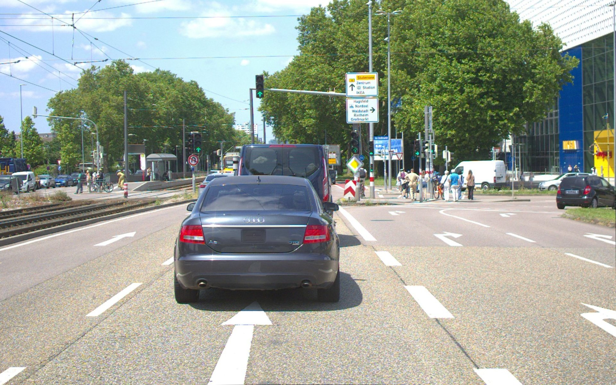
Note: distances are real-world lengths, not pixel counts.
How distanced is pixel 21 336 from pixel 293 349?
2547 millimetres

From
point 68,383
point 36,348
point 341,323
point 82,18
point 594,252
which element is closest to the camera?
point 68,383

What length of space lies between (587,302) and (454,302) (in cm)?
153

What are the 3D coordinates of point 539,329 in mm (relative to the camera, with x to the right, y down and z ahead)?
(2245, 1342, 10569)

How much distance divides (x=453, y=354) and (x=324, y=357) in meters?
1.09

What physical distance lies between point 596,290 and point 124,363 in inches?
287

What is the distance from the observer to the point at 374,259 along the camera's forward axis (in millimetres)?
18415

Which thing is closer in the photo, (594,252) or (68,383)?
(68,383)

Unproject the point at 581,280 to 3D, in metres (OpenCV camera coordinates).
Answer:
(3.84, 1.27, 15.31)

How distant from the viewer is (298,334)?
10.2 meters

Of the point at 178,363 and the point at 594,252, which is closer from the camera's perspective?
the point at 178,363

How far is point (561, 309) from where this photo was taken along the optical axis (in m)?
12.0

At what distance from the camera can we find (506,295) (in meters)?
13.3

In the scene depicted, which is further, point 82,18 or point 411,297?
point 82,18

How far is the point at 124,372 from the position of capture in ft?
27.4

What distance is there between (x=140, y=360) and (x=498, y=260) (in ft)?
35.0

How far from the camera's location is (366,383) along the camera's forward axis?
7.88m

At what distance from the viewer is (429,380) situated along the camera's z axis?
26.4ft

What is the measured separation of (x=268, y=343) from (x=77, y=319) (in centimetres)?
241

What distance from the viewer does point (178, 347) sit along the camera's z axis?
9460mm

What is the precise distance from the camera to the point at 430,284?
14.6 m

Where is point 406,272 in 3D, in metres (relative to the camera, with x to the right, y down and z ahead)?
(1.46, 1.22, 15.98)

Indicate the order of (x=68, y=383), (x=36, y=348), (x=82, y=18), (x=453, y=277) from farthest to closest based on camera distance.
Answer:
(x=82, y=18) → (x=453, y=277) → (x=36, y=348) → (x=68, y=383)
